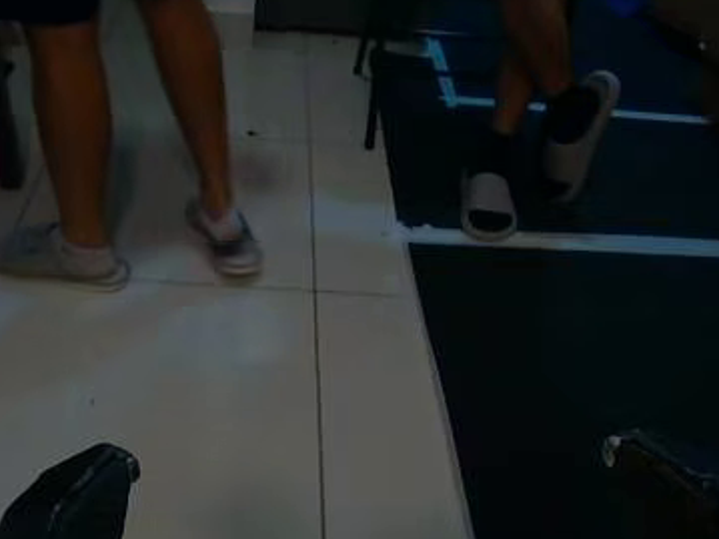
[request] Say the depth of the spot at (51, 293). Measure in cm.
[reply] 123 centimetres
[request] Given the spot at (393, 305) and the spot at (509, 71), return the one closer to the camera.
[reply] the spot at (393, 305)
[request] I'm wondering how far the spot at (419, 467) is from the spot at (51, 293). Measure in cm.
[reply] 62 centimetres
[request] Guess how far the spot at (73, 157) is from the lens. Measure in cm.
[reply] 114 centimetres
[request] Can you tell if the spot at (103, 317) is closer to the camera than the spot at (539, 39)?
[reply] yes
